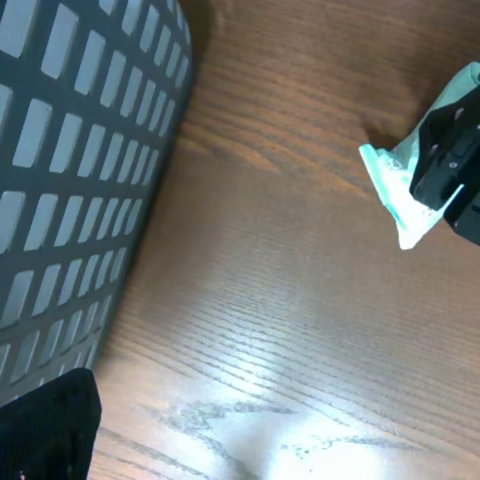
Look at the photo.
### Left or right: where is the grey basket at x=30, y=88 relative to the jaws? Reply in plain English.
The grey basket at x=30, y=88 lies to the gripper's left.

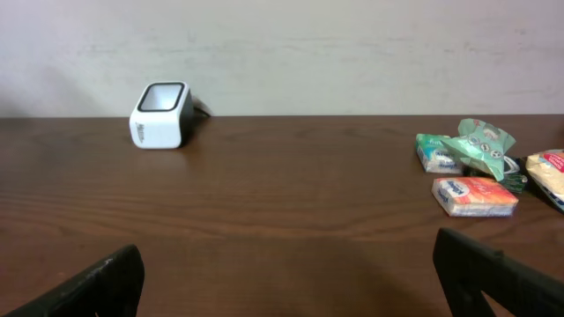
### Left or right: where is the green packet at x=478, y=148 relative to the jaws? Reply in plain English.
The green packet at x=478, y=148 lies to the gripper's right.

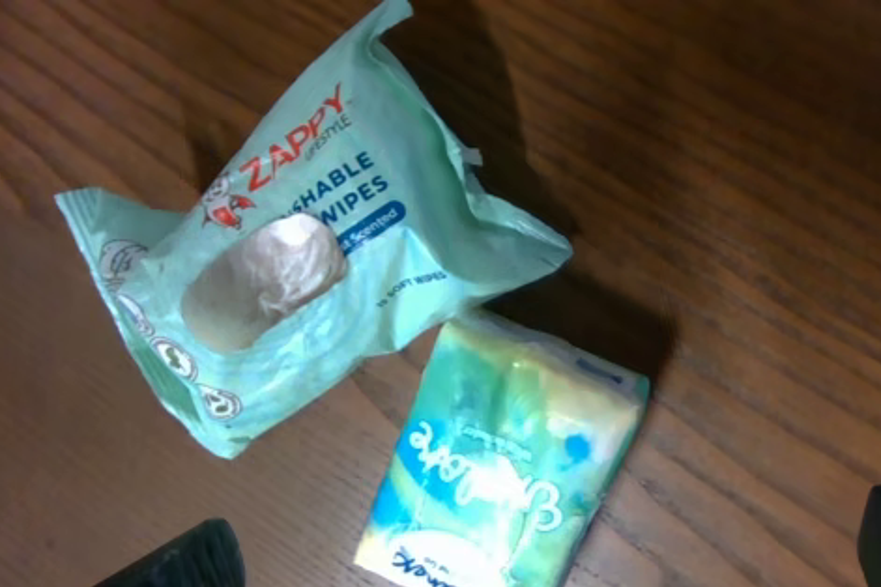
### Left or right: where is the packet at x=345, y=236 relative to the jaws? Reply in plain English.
The packet at x=345, y=236 lies to the gripper's left.

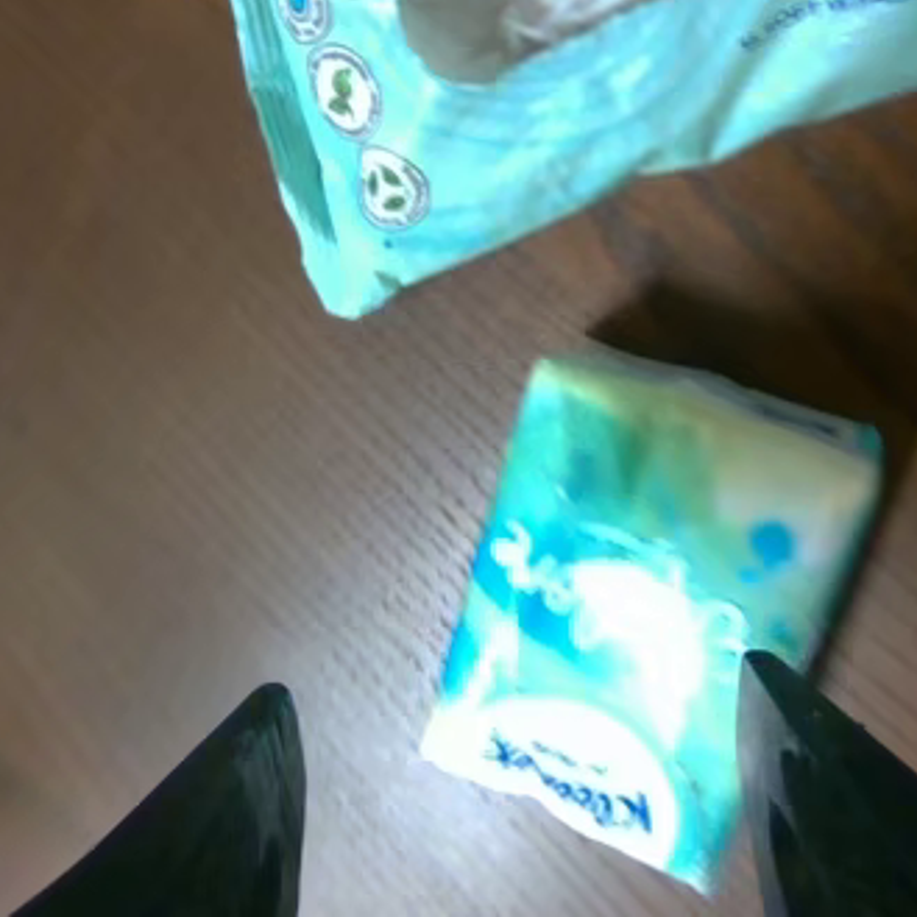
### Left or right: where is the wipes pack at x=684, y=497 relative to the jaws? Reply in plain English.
The wipes pack at x=684, y=497 lies to the gripper's right.

